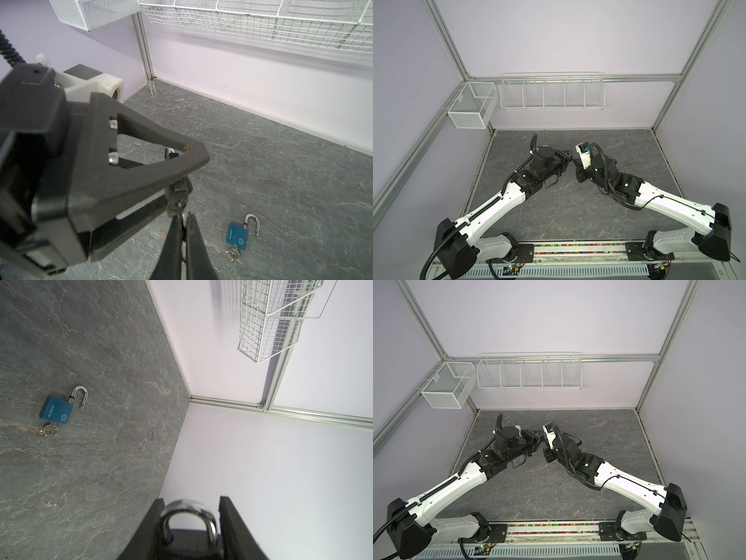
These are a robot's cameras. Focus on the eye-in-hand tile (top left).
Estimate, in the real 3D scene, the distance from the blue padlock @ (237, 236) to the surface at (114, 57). 69.3 centimetres
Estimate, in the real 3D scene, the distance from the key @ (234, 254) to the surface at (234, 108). 42.7 centimetres
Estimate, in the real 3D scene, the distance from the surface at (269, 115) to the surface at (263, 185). 25.7 centimetres
